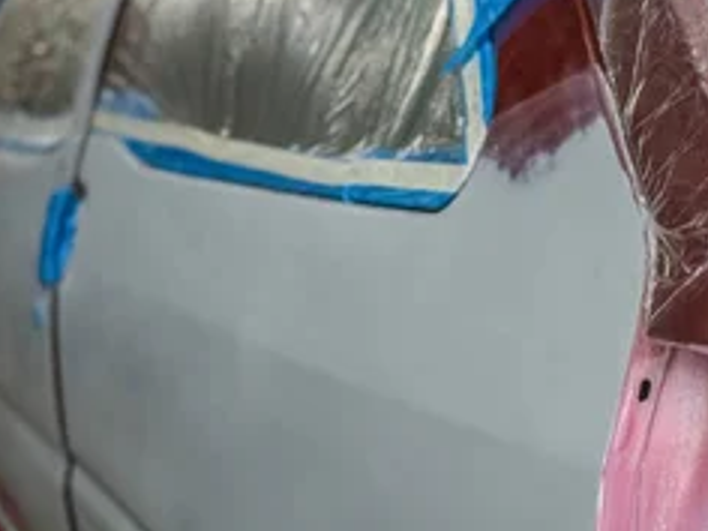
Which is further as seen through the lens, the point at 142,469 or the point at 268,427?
the point at 142,469

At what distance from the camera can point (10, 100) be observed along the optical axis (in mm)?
3380

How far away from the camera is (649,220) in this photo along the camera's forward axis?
4.65 feet

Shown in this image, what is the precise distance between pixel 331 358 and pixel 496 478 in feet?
1.12

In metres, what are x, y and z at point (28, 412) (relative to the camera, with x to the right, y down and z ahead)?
(-0.58, 0.26, 3.04)

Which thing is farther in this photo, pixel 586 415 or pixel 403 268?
pixel 403 268

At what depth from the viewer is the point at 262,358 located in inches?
78.0

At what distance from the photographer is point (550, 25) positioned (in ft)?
5.35

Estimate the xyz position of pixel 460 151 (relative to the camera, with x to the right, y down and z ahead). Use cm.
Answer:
(11, -11, 171)

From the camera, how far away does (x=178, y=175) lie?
2.35 metres

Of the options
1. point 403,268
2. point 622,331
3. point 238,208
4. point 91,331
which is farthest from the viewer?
point 91,331

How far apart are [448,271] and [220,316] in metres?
0.52

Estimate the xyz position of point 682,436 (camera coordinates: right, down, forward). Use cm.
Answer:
(27, 14, 144)

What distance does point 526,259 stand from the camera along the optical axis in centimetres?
156

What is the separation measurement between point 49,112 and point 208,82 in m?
0.75

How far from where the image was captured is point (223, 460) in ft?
6.82

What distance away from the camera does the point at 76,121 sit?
2.80 metres

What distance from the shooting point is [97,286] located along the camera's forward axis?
2.54m

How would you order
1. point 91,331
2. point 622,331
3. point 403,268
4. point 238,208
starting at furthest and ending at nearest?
1. point 91,331
2. point 238,208
3. point 403,268
4. point 622,331

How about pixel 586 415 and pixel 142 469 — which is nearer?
pixel 586 415

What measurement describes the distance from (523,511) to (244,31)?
101 centimetres

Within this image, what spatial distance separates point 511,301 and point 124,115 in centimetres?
121

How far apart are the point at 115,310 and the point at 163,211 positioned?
18cm
